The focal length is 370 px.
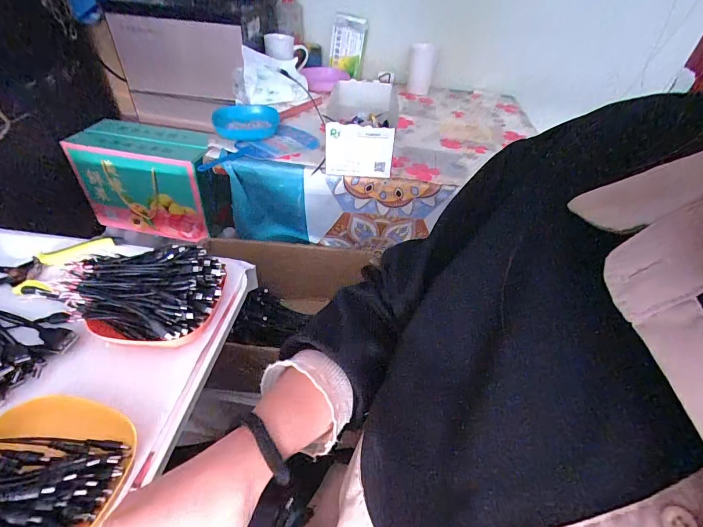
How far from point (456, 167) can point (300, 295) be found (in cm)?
46.1

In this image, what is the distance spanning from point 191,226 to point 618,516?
0.96 metres

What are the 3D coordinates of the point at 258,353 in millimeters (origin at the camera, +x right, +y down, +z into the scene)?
(-156, 151, 617)

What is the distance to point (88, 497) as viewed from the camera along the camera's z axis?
0.27 metres

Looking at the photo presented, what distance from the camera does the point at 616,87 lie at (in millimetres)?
1009

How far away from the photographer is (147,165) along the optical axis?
830mm

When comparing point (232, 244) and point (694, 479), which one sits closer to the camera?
point (694, 479)

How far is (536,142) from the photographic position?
0.26 m

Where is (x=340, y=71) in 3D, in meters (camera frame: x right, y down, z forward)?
(-0.031, -0.558, 1.060)

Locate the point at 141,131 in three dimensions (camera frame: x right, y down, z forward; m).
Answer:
(-0.519, -0.326, 0.902)

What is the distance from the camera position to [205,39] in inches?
29.40

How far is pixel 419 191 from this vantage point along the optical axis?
685mm

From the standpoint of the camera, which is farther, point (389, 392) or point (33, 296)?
point (33, 296)

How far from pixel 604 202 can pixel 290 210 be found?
63.9 cm

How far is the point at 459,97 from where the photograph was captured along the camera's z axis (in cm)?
105.5

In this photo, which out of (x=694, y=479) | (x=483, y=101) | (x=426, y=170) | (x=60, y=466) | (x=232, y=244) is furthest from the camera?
(x=483, y=101)

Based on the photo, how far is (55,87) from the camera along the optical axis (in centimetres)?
86.3

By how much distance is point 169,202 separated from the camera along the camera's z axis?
0.90 metres

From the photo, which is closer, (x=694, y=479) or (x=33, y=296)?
(x=694, y=479)

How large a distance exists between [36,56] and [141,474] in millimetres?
958

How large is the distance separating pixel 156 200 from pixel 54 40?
0.39m

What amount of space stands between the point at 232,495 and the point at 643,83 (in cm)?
132.8

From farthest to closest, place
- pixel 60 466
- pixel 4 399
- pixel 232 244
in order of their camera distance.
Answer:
pixel 232 244 → pixel 4 399 → pixel 60 466
